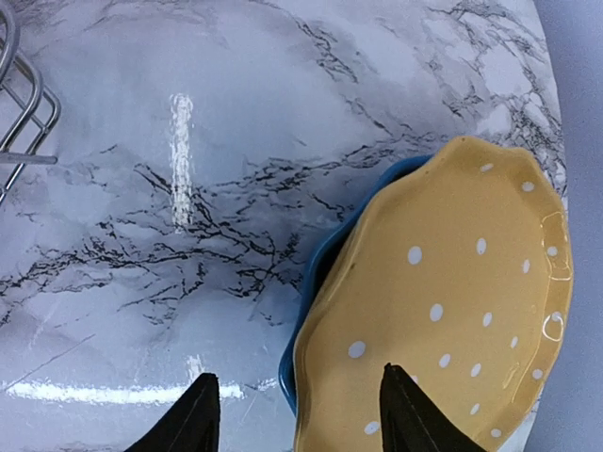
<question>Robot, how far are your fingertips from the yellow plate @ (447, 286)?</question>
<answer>approximately 8.2 cm</answer>
